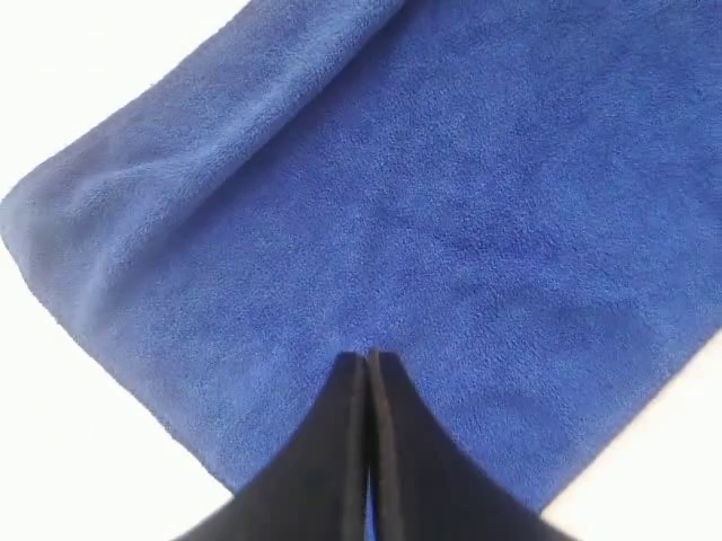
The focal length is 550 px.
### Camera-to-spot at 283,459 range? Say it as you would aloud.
Eight centimetres

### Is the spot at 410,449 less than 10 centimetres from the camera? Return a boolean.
True

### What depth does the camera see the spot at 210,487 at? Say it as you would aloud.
Twenty-six centimetres

